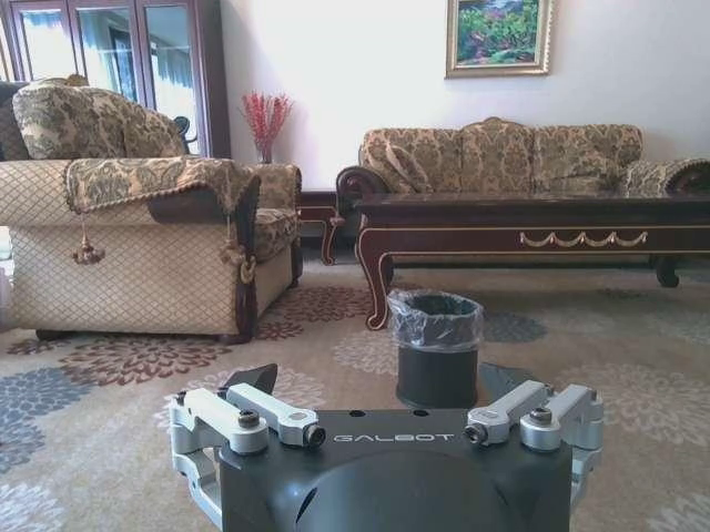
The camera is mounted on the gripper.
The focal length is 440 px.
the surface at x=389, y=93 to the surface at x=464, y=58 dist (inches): 24
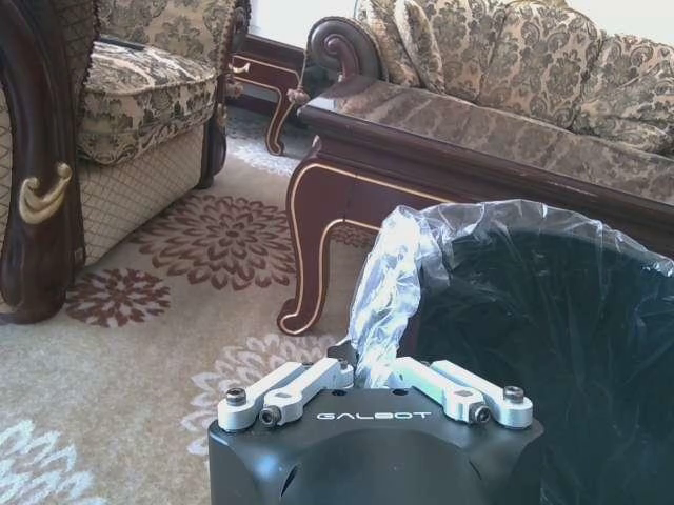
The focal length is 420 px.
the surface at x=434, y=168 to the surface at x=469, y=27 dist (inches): 70
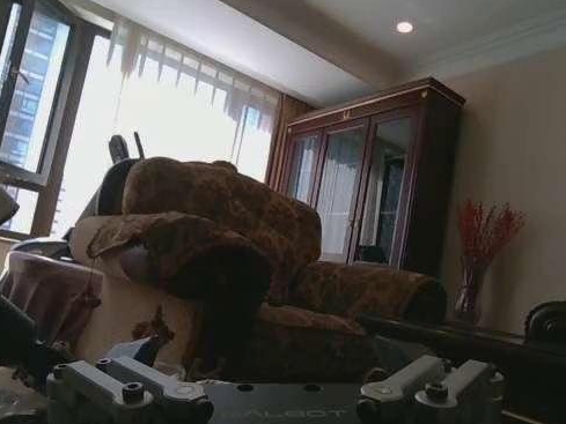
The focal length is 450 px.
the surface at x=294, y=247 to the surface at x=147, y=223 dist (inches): 40
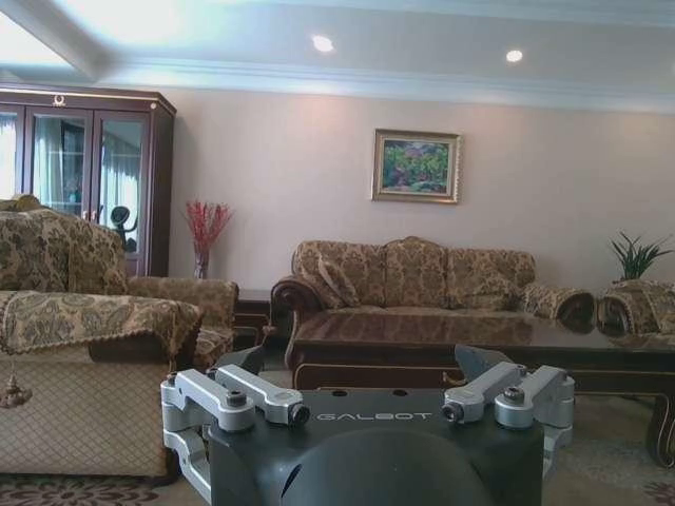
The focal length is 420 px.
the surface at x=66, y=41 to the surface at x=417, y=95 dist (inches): 111
